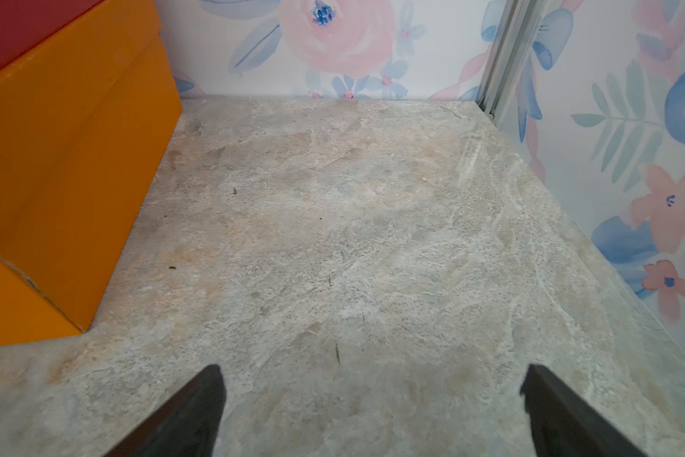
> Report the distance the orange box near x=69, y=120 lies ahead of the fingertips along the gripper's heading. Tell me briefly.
Around 4.4 inches to go.
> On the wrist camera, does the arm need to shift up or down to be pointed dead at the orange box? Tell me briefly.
It's up.
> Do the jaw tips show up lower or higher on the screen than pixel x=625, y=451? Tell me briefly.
In the photo, the jaw tips appear higher than pixel x=625, y=451.
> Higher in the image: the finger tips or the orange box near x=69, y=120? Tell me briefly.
In the image, the orange box near x=69, y=120 appears higher than the finger tips.
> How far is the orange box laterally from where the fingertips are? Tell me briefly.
For the orange box: 7.0 inches left.
